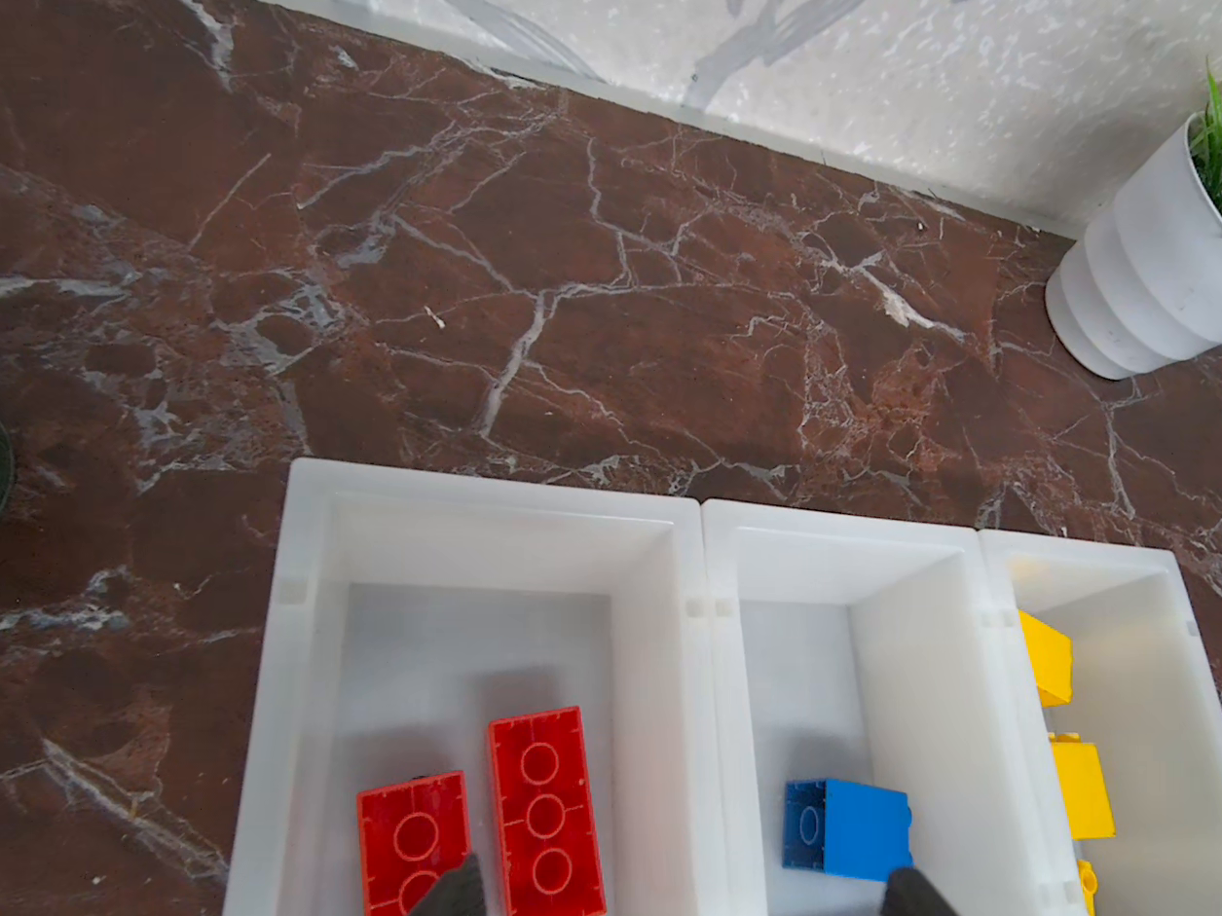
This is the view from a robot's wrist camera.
1. In pixel coordinates, is x of the small yellow brick near x=1052, y=650 minus x of the blue lego near x=844, y=821 negative or positive?
positive
2. When a scanner sweeps this picture from top to bottom, does it reach the small yellow brick near x=1052, y=650 later than the blue lego near x=844, y=821?
no
3. A tray lid slides in from the camera's right side. Which is hidden first: the blue lego near x=844, y=821 or the small yellow brick near x=1052, y=650?
the small yellow brick
